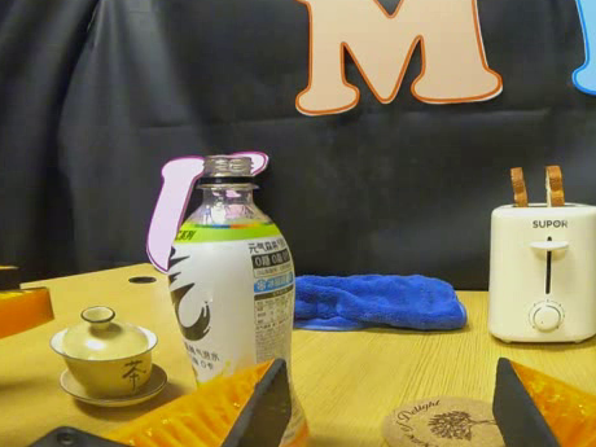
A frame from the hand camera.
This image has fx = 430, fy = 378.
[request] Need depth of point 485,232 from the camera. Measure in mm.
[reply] Its depth is about 678 mm.
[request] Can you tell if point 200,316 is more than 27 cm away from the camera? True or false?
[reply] False.
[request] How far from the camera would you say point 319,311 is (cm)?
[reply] Roughly 58.5 cm.
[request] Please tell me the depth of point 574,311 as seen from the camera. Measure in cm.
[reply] Around 36.9 cm.
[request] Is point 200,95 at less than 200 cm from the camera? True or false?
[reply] True.
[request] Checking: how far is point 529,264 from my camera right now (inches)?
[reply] 15.6 in from the camera.
